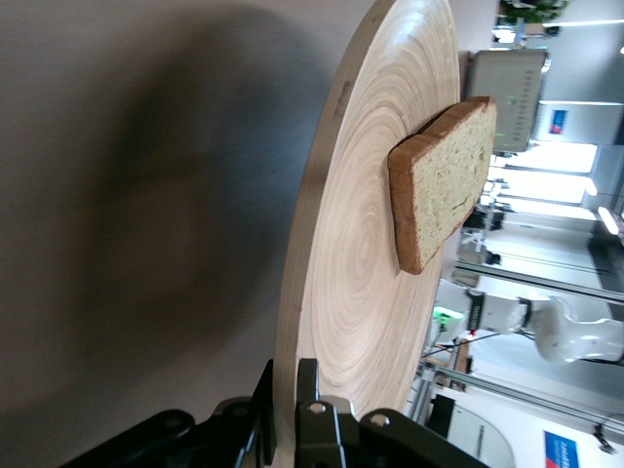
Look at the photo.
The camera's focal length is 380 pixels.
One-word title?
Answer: Bread
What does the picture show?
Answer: A black gripper is at the edge of a round wooden board holding a slice of bread, with a white robot arm and a bright room in the background, all seen sideways.
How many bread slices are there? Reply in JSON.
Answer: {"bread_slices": 1}
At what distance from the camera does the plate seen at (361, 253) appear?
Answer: 8.6 in
